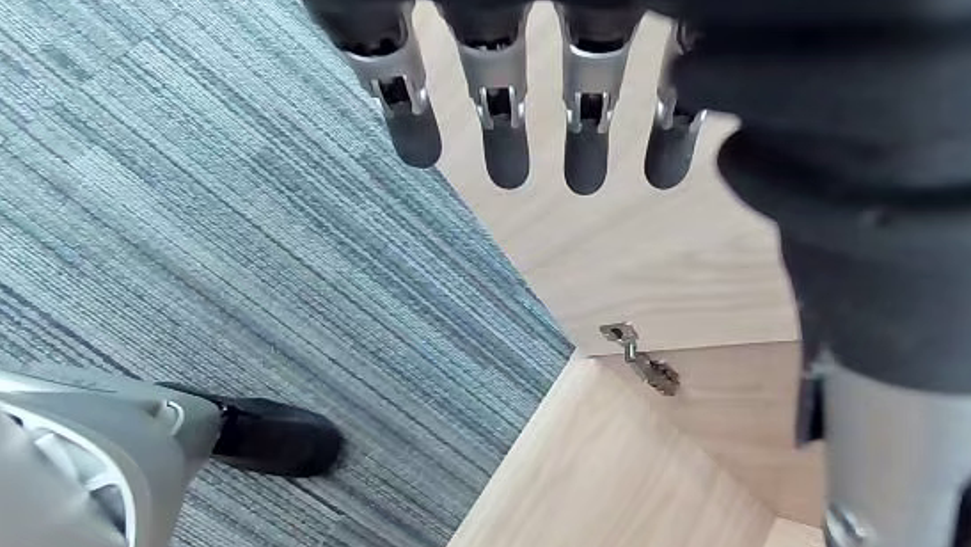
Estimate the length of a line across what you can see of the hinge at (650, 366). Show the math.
True span ≈ 10.6 cm
Edge pixels: (609, 323), (676, 393)
Apparent span = √((676 - 609)² + (393 - 323)²) = 97 px
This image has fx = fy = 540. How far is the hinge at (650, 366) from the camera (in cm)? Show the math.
Distance from the camera = focal length × true span / apparent span = 540 × 10.6 / 97 = 59.0 cm
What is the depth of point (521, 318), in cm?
70.0
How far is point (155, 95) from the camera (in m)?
0.552
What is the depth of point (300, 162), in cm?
60.7
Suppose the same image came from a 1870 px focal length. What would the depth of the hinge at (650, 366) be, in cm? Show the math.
Distance from the camera = focal length × true span / apparent span = 1870 × 10.6 / 97 = 204.4 cm
